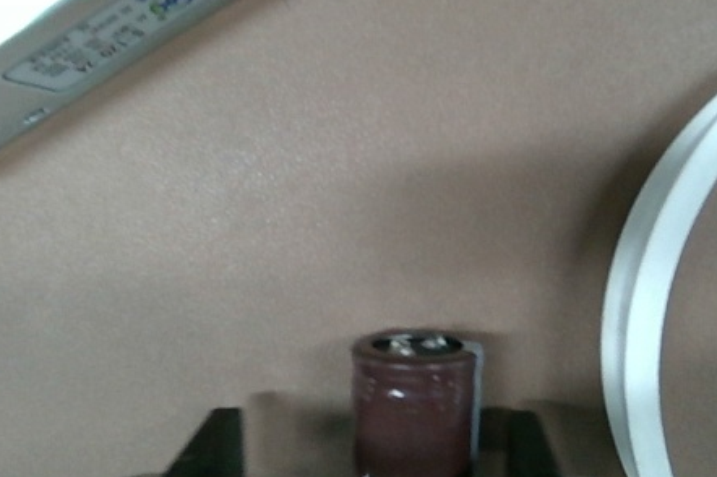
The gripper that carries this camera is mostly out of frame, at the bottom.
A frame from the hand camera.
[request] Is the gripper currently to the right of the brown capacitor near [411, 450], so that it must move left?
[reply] Nope
